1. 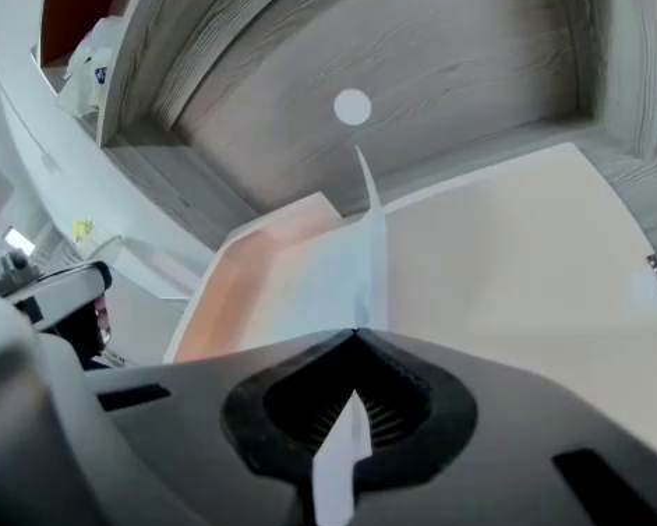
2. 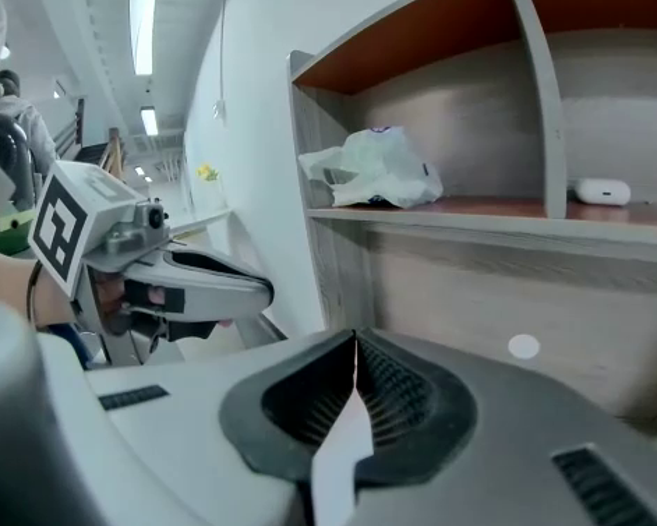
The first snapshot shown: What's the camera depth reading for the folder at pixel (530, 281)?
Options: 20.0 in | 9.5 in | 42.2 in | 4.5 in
4.5 in
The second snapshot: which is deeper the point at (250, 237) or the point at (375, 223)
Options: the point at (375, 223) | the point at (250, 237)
the point at (250, 237)
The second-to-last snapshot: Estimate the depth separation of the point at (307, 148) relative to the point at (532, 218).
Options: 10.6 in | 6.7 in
6.7 in
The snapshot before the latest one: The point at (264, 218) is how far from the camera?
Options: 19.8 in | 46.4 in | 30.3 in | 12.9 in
12.9 in
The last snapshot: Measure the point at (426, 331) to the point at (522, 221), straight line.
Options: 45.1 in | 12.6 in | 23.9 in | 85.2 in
12.6 in
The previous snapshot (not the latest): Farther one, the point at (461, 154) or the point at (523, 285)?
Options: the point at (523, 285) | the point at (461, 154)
the point at (461, 154)
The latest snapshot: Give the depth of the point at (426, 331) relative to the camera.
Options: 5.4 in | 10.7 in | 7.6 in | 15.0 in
15.0 in
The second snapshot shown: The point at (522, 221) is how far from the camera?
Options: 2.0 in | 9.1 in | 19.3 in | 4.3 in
4.3 in
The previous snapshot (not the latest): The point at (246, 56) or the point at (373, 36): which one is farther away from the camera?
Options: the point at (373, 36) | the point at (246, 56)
the point at (246, 56)
